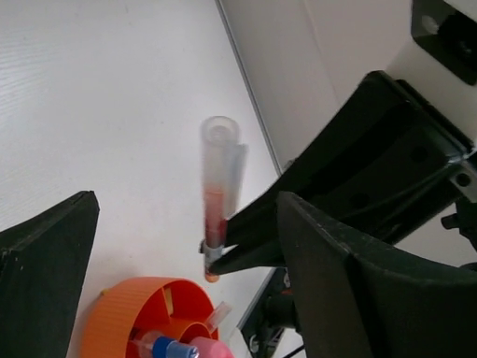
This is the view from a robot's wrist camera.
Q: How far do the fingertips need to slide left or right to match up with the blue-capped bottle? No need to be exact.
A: left 3 cm
